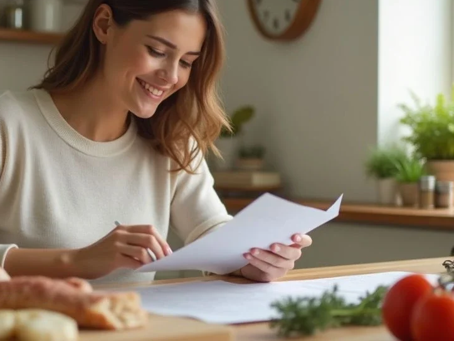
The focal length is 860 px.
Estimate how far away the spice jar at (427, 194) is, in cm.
300.4
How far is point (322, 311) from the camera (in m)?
1.018
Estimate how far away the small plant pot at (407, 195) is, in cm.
311.1
